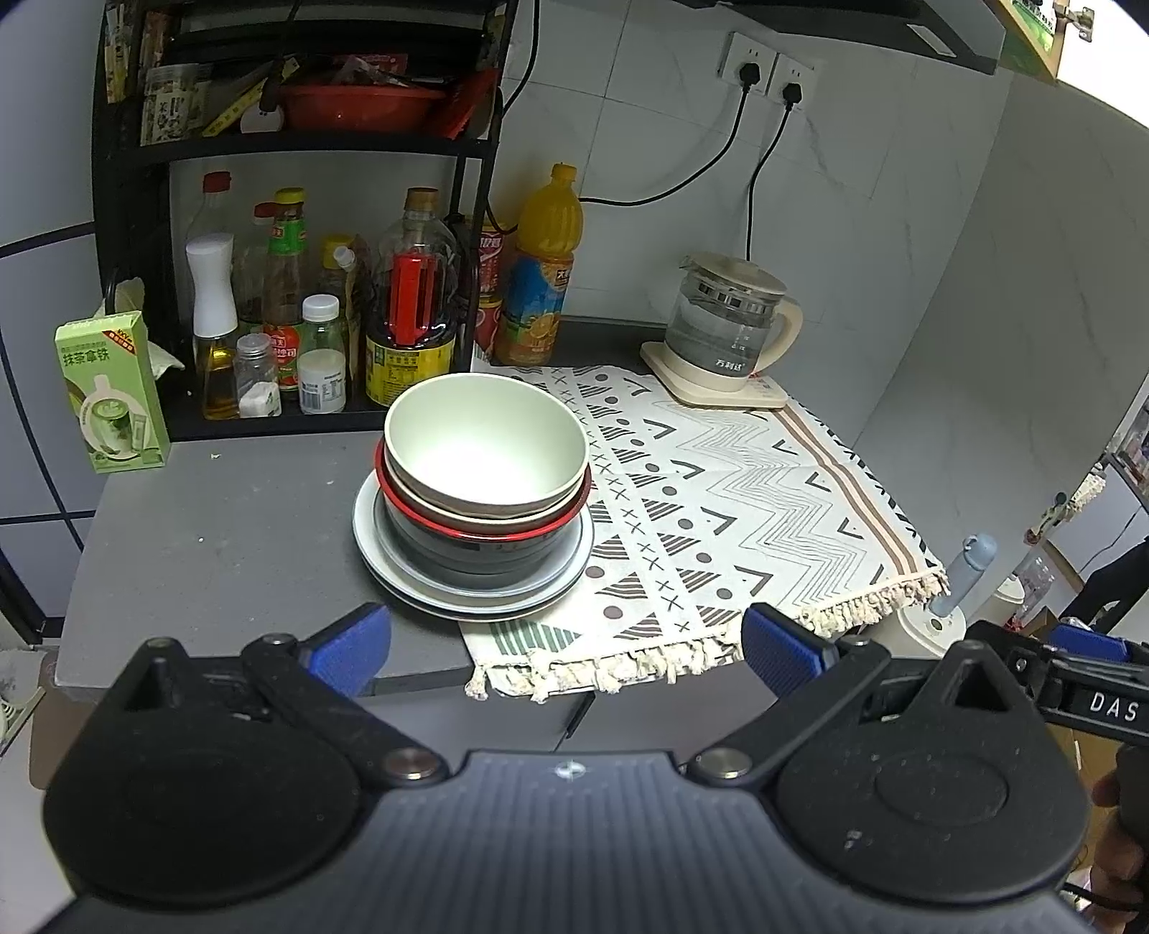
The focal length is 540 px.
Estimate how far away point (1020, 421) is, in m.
0.86
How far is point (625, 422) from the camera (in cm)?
66.1
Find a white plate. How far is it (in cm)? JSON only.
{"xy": [449, 601], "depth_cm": 37.3}
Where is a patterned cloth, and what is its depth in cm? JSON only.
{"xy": [724, 510], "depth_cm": 57.4}
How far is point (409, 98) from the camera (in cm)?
38.8
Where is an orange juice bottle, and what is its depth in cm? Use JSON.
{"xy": [548, 225], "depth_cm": 58.7}
